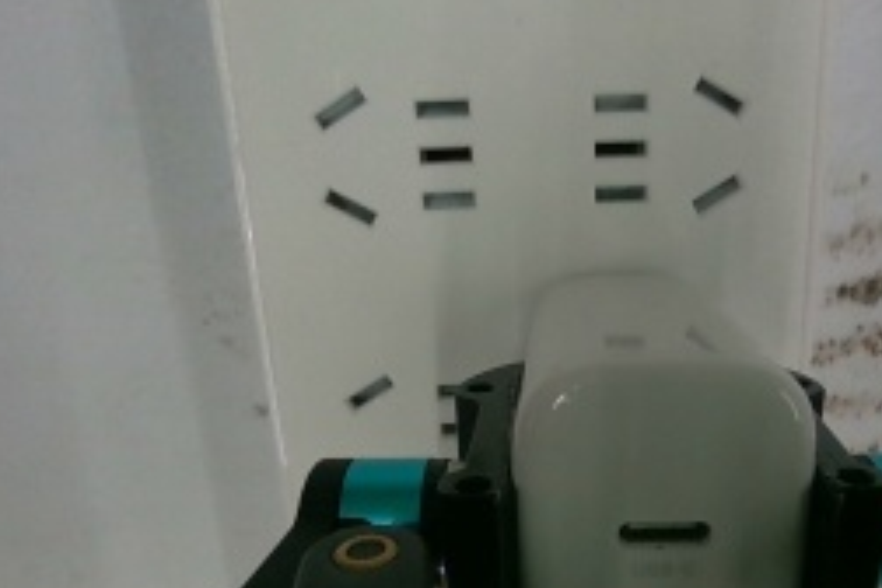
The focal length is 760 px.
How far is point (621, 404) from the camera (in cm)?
7.4
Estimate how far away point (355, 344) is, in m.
0.116
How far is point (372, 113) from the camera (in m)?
0.106
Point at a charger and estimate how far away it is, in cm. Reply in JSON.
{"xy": [663, 435], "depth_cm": 7.5}
